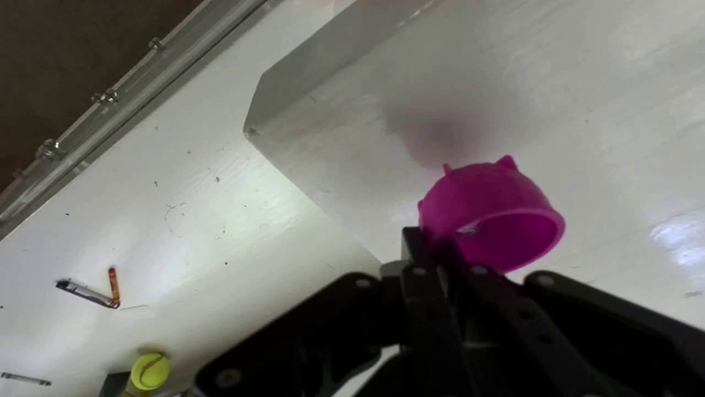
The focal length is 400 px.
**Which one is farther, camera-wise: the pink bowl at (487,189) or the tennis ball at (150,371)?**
the tennis ball

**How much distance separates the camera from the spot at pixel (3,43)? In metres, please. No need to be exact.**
1.01 metres

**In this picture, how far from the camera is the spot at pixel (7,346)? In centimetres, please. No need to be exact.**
72 centimetres

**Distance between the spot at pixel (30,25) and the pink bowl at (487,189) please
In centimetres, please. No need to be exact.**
126 centimetres

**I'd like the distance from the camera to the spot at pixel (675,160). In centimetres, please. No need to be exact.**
20 centimetres

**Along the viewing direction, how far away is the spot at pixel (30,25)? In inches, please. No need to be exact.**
39 inches

